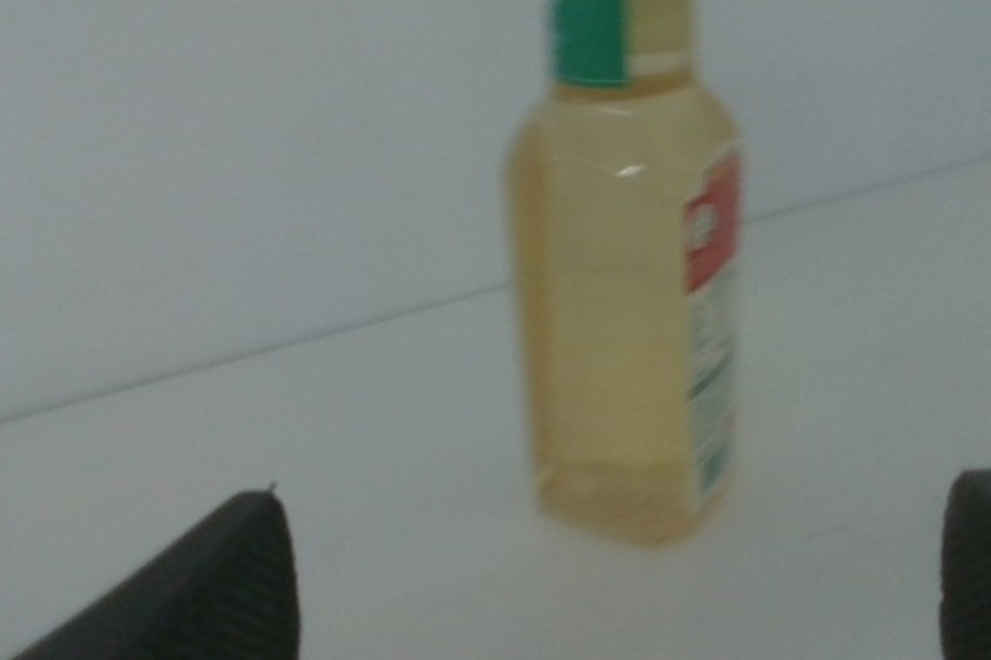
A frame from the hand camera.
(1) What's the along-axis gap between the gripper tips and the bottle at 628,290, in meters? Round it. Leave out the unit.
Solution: 0.17
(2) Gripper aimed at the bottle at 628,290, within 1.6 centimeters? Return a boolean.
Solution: false
